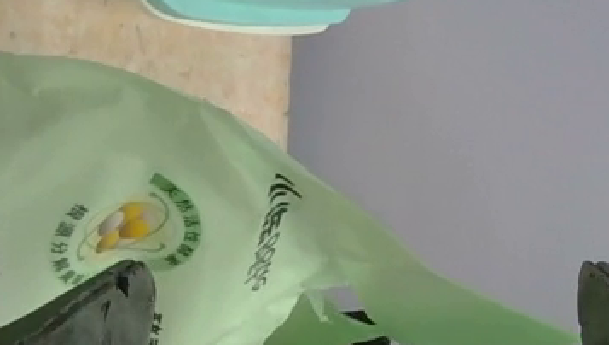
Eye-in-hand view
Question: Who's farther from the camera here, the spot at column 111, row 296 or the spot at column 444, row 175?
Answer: The spot at column 444, row 175.

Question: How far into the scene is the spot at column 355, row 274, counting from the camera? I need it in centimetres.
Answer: 22.5 centimetres.

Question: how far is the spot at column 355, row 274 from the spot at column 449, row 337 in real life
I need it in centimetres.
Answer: 3.9 centimetres.

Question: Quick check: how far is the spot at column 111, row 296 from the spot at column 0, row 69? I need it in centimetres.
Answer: 8.9 centimetres.

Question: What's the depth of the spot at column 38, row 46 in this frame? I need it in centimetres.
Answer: 48.2 centimetres.

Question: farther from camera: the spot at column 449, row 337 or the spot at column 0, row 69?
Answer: The spot at column 449, row 337.

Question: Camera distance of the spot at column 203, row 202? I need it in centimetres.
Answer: 20.6 centimetres.

